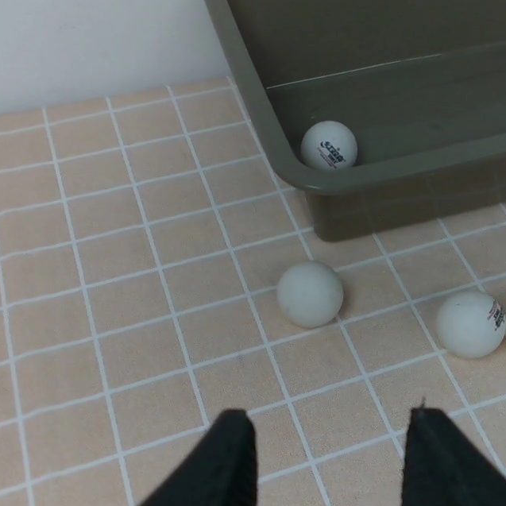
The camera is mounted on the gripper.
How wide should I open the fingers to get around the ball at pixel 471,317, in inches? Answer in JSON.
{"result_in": 1.6}
